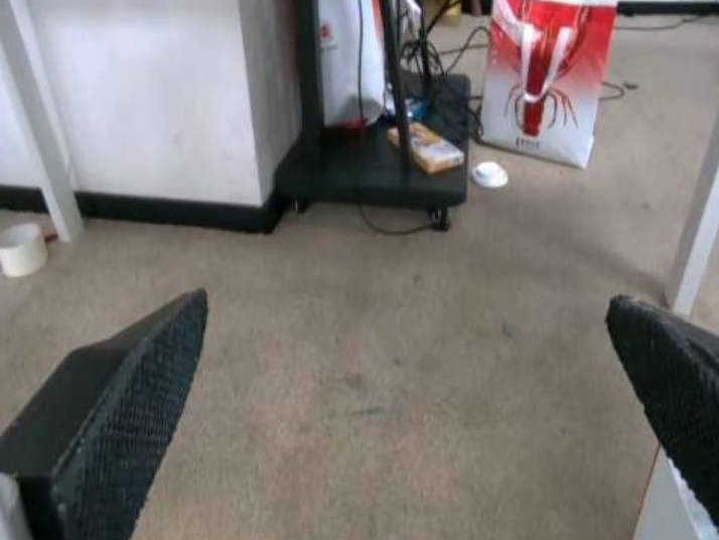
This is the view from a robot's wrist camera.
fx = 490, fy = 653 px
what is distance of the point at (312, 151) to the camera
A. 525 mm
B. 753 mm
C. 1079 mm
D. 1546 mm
C. 1079 mm
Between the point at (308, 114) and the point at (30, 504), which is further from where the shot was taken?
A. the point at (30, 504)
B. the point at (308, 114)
B. the point at (308, 114)
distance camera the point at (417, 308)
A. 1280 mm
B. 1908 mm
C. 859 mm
C. 859 mm
